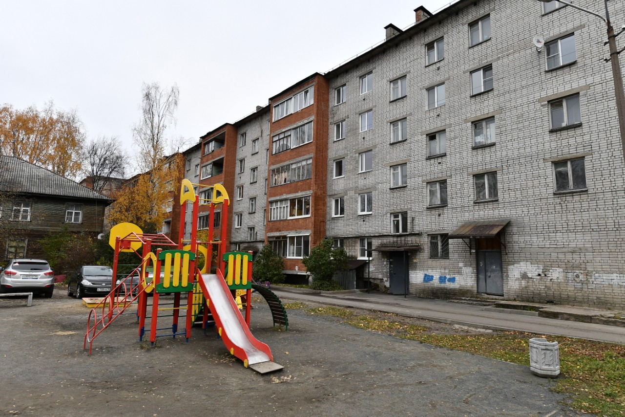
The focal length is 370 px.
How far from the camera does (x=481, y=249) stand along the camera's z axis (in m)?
18.6

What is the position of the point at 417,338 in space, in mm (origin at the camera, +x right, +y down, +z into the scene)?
(2728, 3370, 9727)

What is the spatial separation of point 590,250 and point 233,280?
47.2ft

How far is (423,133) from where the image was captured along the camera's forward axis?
72.4ft

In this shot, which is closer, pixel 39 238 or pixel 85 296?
pixel 85 296

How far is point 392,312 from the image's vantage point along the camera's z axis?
14625 millimetres

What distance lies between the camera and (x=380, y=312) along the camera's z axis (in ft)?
48.7

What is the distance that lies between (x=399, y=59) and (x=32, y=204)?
31.8 m

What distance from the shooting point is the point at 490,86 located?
19484mm

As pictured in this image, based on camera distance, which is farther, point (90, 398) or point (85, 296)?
point (85, 296)

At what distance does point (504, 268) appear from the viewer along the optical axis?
1753 cm

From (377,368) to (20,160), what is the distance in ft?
127

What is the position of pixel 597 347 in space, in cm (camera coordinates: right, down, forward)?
(665, 324, 870)

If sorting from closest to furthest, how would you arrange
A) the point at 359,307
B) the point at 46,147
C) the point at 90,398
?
the point at 90,398, the point at 359,307, the point at 46,147

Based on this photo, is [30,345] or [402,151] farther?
[402,151]

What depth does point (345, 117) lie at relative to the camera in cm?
2731

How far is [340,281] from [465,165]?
1055 cm

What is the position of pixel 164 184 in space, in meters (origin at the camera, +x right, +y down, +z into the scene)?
(-12.64, -2.08, 31.86)

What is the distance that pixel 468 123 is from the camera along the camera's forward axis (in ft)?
65.4

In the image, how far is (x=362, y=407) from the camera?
504cm

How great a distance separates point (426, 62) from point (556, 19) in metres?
7.05

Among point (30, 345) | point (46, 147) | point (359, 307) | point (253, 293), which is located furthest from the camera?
point (46, 147)

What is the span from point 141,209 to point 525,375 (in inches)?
1186
